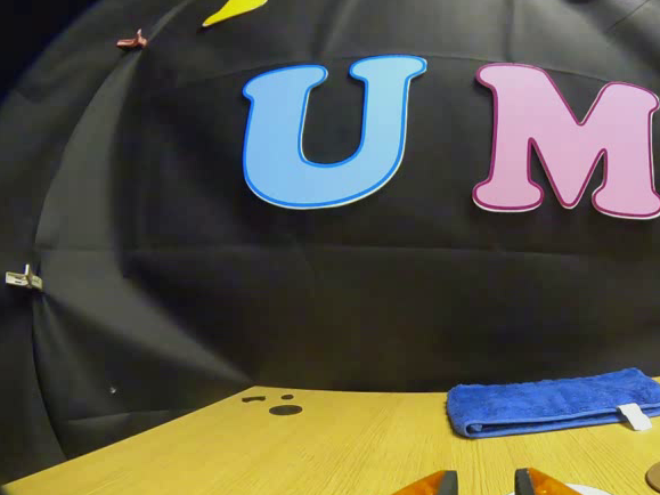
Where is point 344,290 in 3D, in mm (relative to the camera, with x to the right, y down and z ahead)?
(26, 83, 640)

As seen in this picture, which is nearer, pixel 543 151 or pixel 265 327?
pixel 543 151

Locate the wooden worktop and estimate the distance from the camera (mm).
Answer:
(238, 469), 331 mm

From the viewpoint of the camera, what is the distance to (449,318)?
0.598 m

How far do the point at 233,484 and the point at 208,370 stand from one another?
44.2 centimetres

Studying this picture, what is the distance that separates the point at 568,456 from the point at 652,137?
0.662m

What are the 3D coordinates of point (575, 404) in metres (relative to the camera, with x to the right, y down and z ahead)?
(0.324, 0.248, 0.382)

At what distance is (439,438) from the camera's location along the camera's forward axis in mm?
394

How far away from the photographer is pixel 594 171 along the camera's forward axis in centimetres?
51.8

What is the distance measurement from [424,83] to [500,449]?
2.135 ft

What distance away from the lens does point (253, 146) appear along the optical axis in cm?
66.0

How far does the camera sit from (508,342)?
22.51 inches

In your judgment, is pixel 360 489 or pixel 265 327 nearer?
pixel 360 489

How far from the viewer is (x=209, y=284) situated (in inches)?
27.59

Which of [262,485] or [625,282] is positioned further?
[625,282]

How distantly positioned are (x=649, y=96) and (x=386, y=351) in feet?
2.534

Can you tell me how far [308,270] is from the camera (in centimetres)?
65.3

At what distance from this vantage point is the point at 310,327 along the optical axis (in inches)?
26.01
